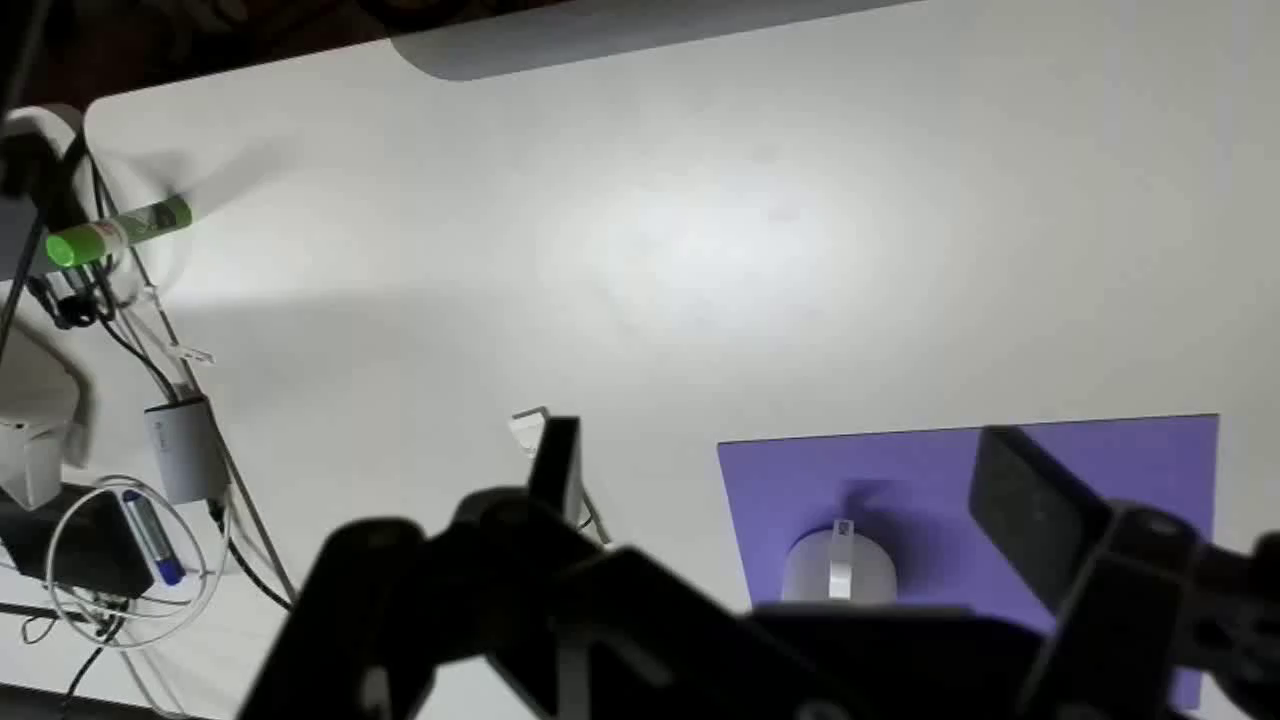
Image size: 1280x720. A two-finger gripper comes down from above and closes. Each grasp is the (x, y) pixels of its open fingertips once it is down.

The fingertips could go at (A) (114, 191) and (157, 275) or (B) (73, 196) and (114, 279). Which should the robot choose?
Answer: B

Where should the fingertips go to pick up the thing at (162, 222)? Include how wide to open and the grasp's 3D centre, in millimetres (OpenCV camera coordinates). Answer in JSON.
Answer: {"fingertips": [[75, 196], [120, 279]], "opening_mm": 60, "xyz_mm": [-381, -87, 513]}

